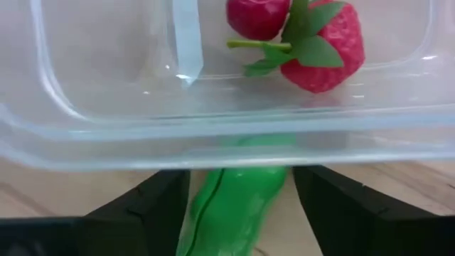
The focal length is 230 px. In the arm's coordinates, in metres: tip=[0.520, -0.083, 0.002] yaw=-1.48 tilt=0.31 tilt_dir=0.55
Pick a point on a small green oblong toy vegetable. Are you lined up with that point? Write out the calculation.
Small green oblong toy vegetable: at (231, 206)
Spot straight below the gripper: (250, 167)
Offset right in the image ≈ -0.007 m
Offset up in the image ≈ -0.014 m
Image right, in the arm's axes = (cos(yaw), sin(yaw)) = (cos(-1.48), sin(-1.48)) = (0.091, -0.996)
Image up, in the arm's axes = (-sin(yaw), cos(yaw)) = (0.996, 0.091)
Move = offset right · image right + offset up · image up = -0.007 · (0.091, -0.996) + (-0.014) · (0.996, 0.091) = (-0.015, 0.006) m
Target = tip + move = (0.520, -0.083) + (-0.015, 0.006) = (0.505, -0.077) m
Distance to move = √((-0.015)² + 0.006²) = 0.016 m
Lined up (within 0.02 m)? 0.016 < 0.02, so yes
